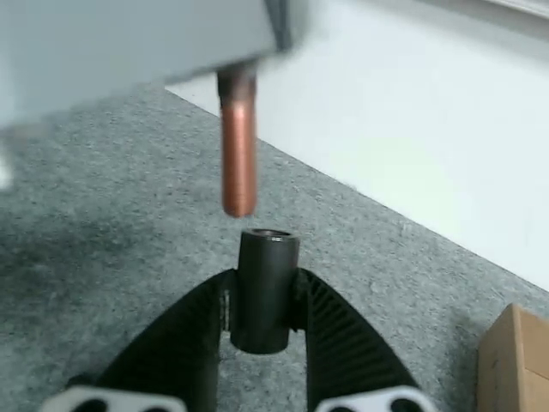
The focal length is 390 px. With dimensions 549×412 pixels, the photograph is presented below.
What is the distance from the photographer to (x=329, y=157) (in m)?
0.514

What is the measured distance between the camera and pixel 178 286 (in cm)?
28.7

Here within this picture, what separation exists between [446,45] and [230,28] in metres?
0.400

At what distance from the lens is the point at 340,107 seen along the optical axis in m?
0.485

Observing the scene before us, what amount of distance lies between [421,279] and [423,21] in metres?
0.267

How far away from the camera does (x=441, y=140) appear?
1.425 ft

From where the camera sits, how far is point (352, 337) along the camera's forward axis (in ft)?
0.301

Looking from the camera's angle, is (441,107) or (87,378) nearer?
(87,378)

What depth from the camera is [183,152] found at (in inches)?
18.32

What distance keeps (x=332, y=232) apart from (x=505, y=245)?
19.9 cm

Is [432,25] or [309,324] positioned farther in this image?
[432,25]

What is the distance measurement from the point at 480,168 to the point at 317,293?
379mm

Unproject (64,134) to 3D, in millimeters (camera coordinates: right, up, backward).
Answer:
(-242, 79, -428)

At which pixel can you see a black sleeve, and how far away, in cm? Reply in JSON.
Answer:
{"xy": [262, 287], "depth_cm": 10.9}

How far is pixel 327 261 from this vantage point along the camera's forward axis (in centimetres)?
36.1

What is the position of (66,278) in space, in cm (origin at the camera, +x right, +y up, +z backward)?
(-14.9, -4.9, -26.6)

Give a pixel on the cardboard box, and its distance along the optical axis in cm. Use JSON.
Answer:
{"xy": [515, 361], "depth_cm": 24.2}

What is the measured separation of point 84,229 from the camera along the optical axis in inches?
12.21

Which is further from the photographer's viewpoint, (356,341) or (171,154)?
(171,154)
